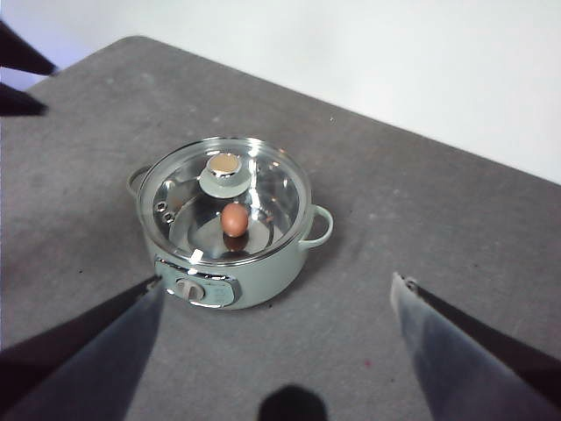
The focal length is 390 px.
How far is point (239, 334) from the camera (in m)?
0.560
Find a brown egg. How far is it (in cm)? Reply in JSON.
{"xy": [234, 221], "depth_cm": 58.0}
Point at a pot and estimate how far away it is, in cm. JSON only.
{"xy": [213, 269], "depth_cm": 48.4}
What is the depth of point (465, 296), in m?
0.614
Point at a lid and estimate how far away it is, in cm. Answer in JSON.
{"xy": [186, 190], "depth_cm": 61.3}
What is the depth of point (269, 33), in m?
0.890
